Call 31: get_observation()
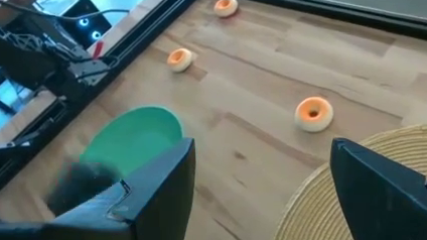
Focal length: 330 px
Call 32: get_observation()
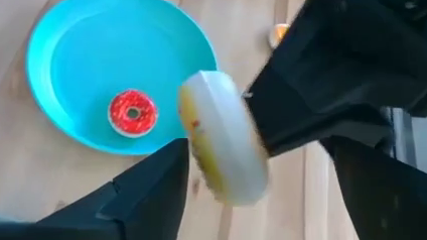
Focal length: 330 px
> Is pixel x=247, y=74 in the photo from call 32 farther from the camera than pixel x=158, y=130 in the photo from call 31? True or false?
False
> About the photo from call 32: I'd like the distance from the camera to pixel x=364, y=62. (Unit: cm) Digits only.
10.1
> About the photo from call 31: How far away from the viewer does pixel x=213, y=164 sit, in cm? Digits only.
46.1
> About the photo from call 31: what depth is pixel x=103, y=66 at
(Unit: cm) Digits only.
69.2
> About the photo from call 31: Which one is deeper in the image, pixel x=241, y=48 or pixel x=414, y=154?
pixel x=241, y=48
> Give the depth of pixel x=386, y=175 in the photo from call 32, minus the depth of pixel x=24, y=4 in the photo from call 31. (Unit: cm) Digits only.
-135.3
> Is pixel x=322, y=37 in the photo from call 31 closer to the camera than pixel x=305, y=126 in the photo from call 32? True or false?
False
